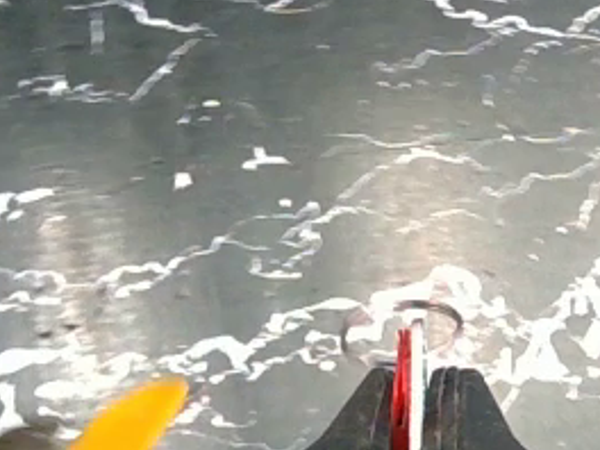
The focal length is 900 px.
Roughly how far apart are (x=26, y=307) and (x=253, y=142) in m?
0.114

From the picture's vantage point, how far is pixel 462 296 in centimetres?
39.0

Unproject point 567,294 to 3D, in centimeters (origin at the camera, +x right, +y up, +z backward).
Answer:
(12.0, -3.1, -39.0)

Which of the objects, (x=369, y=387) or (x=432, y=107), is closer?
(x=369, y=387)

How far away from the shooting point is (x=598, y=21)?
1.282ft

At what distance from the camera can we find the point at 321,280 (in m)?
0.389

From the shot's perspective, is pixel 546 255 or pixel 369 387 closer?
pixel 369 387

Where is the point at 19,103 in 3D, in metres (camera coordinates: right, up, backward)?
(-0.110, 0.048, -0.388)

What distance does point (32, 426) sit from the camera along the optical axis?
388 millimetres

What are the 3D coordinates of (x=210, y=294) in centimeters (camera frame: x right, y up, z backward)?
(-3.6, -3.0, -38.9)

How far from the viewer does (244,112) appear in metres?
0.389

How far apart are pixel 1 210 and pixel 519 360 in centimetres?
22.6

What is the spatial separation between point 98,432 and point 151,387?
27mm

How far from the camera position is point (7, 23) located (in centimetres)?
38.8

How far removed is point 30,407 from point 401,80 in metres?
0.206

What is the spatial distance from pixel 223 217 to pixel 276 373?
0.070 metres

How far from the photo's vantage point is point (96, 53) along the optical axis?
1.275ft

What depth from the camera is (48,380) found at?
1.273 feet

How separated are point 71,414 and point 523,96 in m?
0.235

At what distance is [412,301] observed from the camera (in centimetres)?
39.0
